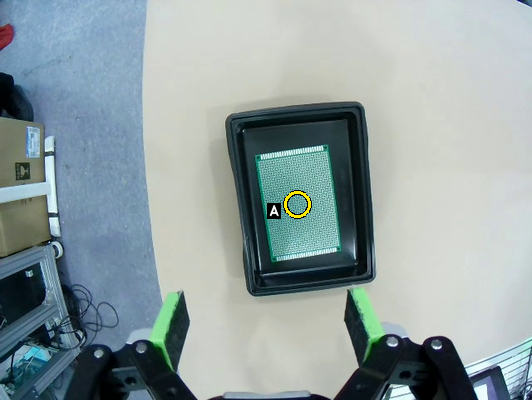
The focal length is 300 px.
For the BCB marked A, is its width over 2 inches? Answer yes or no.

yes

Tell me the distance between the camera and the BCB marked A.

12.7 inches

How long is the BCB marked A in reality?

4.7 inches

